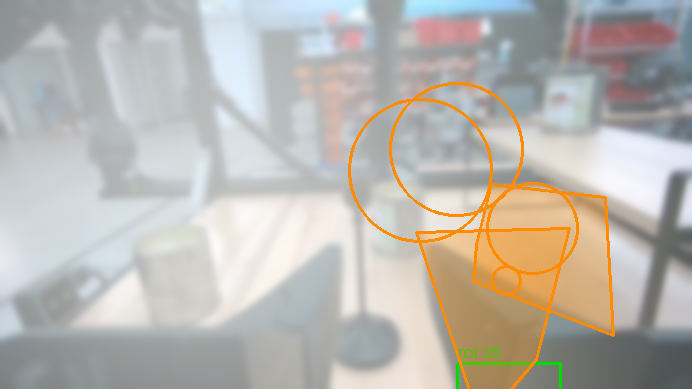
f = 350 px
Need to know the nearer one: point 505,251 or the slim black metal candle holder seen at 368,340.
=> The slim black metal candle holder seen at 368,340.
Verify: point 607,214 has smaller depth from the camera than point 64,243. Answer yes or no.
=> Yes.
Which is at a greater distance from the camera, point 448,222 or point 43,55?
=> Point 43,55.
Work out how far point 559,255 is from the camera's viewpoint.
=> 46.7 centimetres.
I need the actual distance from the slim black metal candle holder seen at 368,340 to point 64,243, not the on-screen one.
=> 294.9 centimetres.
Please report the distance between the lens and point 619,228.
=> 53.5 centimetres.
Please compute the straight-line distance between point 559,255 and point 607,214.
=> 19.7 centimetres.
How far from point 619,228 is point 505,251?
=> 20.9 centimetres.
